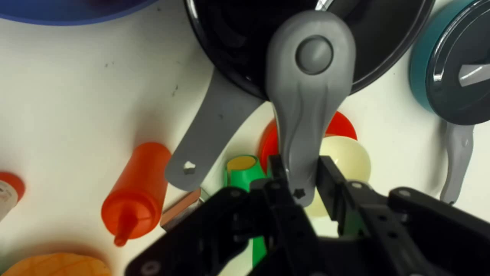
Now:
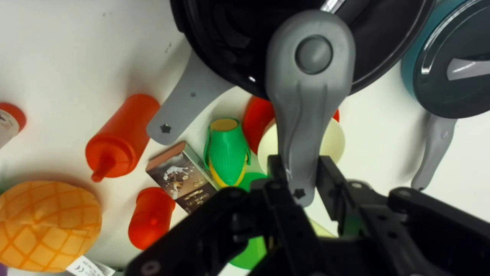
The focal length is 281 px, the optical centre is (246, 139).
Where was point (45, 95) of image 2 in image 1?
[46, 157]
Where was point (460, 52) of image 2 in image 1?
[468, 57]
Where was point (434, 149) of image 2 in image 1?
[458, 159]
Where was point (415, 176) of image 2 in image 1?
[443, 189]
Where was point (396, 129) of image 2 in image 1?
[414, 143]
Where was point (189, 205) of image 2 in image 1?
hidden
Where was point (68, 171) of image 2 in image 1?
[73, 239]
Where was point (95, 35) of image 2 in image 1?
[98, 88]
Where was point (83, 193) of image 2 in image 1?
[92, 261]
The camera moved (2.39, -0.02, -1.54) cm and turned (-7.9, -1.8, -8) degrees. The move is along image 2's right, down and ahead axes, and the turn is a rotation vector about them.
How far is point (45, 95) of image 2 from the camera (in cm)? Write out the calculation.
In image 1: (46, 157)
Lens distortion: small
Corrected for the turn = (46, 157) rotated by (7.9, 1.8, 8) degrees = (60, 91)
Shift in x = 60 - 45 = 15 px
Pixels from centre = 60 - 246 = -186 px
Depth = (focal length * move right - pixels from centre * move ahead) / shift = (281 * 2.39 - (-186) * (-1.54)) / 15 = (671.59 - 286.44) / 15 = 385.15 / 15 = 25.7 cm
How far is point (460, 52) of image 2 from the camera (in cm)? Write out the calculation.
In image 1: (468, 57)
Lens distortion: small
Corrected for the turn = (468, 57) rotated by (7.9, 1.8, 8) degrees = (506, 46)
Shift in x = 506 - 460 = 46 px
Pixels from centre = 506 - 246 = 260 px
Depth = (focal length * move right - pixels from centre * move ahead) / shift = (281 * 2.39 - 260 * (-1.54)) / 46 = (671.59 - (-400.4)) / 46 = 1071.99 / 46 = 23.3 cm
